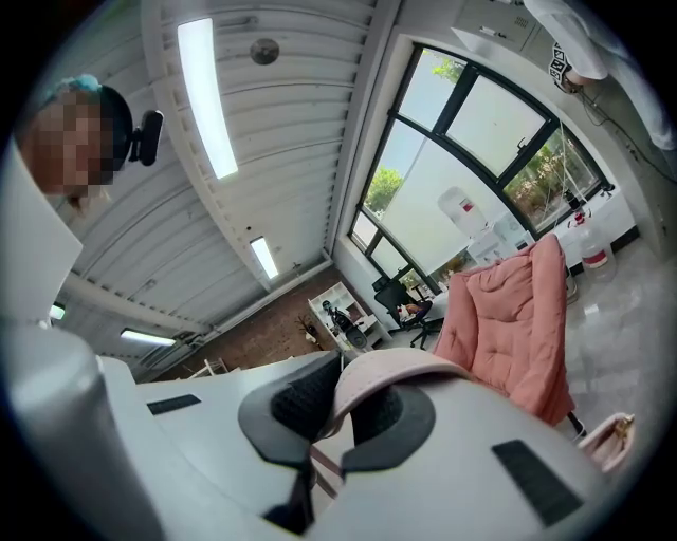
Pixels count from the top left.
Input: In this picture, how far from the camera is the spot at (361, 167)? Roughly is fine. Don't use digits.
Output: Two hundred thirty-one centimetres.
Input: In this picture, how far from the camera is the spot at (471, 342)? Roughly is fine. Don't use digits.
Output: Sixty-five centimetres.
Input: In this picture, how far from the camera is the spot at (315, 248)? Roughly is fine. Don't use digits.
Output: Four hundred thirty-seven centimetres.
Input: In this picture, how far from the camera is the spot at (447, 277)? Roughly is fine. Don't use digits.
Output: Two hundred forty-three centimetres.
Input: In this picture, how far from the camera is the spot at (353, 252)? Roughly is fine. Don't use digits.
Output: Three hundred ninety-three centimetres.
